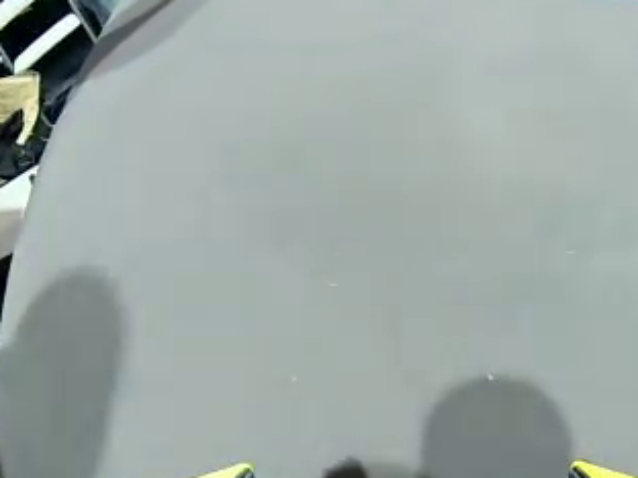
Q: Check whether the distance from the camera to the point at 162,156 is below 10 cm. Answer yes or no.
A: No
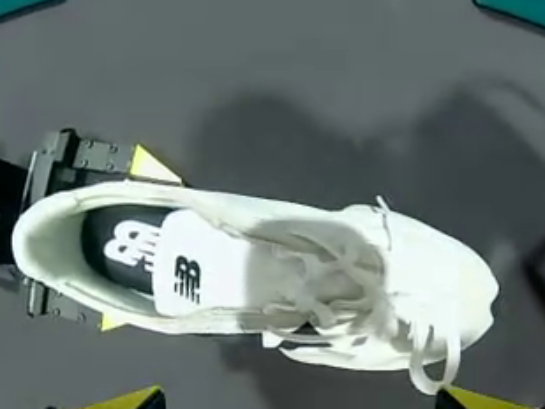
Q: Check whether the distance from the camera to the point at 328,78 is below 14 cm. Answer yes or no.
A: No
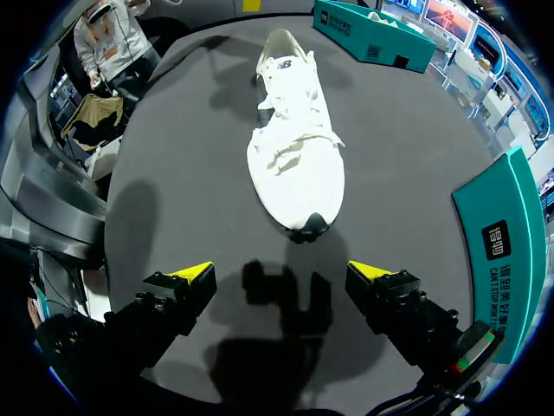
Q: Check whether the distance from the camera to the point at 404,140 is below 60 cm. Answer yes or no.
A: Yes
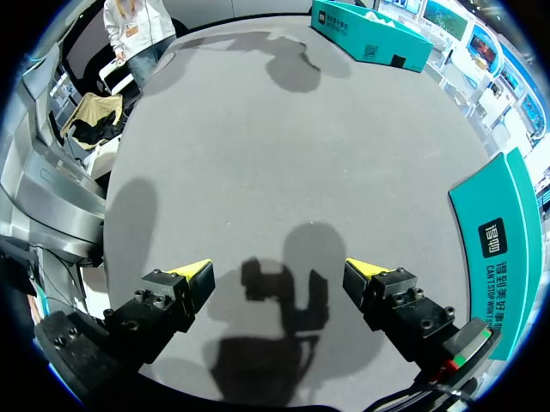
Q: Check whether the distance from the camera to the point at 229,152 is below 35 cm. Answer yes or no.
A: Yes
